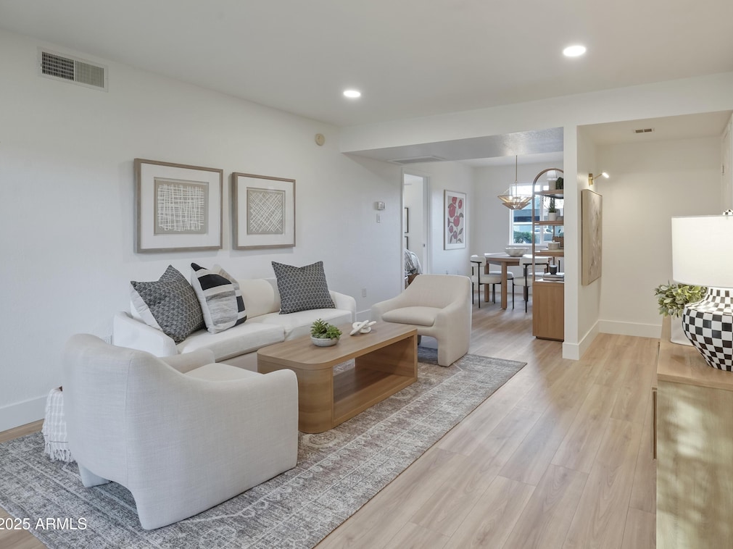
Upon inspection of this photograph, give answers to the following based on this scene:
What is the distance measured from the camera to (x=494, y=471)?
2.39m

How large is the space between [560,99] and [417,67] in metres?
1.59

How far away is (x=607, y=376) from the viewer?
156 inches

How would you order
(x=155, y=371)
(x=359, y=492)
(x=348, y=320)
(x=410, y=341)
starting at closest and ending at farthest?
(x=155, y=371)
(x=359, y=492)
(x=410, y=341)
(x=348, y=320)

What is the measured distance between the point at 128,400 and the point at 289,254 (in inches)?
132

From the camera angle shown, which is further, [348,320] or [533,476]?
[348,320]

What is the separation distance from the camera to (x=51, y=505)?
211 cm

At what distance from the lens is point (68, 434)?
2.17 metres

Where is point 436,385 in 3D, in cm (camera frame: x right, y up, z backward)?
(55, -87, -371)

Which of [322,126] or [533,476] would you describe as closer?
[533,476]

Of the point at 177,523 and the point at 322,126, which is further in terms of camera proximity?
the point at 322,126

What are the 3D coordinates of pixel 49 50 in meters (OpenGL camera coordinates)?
(-2.13, 1.51, -3.19)

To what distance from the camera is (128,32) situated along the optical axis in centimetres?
299

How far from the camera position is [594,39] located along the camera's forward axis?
3077 mm

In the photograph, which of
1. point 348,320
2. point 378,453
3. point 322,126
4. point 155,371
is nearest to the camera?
point 155,371

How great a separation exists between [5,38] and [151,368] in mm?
2636

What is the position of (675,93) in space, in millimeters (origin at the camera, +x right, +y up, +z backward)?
(2545, 1497, -3914)

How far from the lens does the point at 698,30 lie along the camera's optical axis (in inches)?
116

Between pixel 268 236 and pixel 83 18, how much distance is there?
2.39 m

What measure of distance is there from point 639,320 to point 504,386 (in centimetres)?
280

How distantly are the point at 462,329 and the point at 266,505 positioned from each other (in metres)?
2.78

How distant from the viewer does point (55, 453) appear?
8.29 feet

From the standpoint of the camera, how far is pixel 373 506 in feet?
6.88
